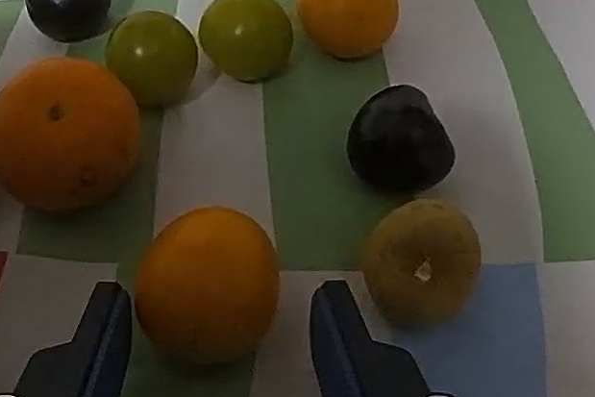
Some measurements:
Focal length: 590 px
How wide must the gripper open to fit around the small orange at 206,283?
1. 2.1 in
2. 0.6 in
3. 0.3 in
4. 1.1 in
4
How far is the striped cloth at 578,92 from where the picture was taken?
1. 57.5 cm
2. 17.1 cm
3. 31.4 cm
2
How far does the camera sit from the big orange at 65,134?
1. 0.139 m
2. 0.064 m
1
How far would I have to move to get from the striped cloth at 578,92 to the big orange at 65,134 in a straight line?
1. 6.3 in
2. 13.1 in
1
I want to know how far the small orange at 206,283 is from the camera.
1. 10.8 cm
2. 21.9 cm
1
